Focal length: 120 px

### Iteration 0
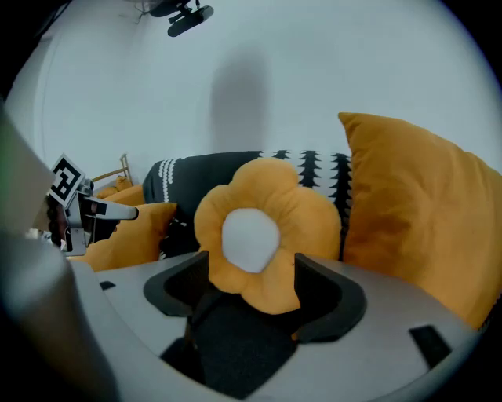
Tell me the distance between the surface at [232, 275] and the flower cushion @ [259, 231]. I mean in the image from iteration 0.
Estimated: 10 cm.
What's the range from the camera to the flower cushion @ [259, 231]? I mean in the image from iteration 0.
Roughly 19 cm from the viewpoint.

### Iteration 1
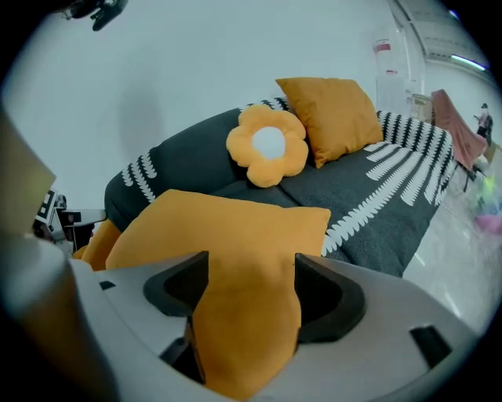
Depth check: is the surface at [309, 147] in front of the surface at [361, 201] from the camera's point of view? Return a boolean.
False
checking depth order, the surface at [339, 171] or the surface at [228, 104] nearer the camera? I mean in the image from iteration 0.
The surface at [339, 171] is closest.
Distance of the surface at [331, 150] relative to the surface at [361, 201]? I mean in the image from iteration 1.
Best guess: 22 cm.
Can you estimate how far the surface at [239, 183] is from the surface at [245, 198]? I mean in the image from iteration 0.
Looks like 3 cm.
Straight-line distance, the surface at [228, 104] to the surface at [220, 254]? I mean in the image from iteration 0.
My estimate is 41 cm.
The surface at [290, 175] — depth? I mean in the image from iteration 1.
The surface at [290, 175] sits about 43 cm away.
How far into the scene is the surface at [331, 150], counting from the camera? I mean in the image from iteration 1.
Its depth is about 37 cm.
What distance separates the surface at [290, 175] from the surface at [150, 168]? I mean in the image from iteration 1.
Around 56 cm, point to point.
